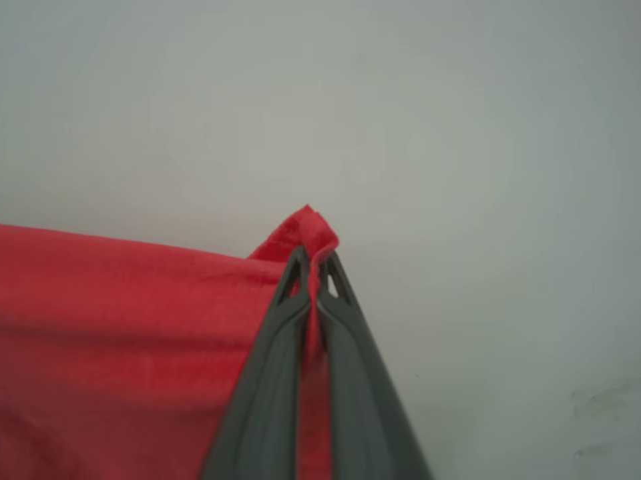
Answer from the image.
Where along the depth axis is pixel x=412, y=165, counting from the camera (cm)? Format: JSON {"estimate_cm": 30}
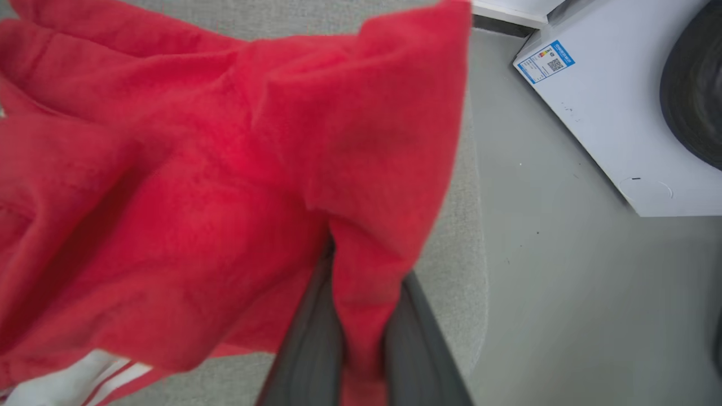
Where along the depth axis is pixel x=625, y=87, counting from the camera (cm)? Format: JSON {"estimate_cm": 51}
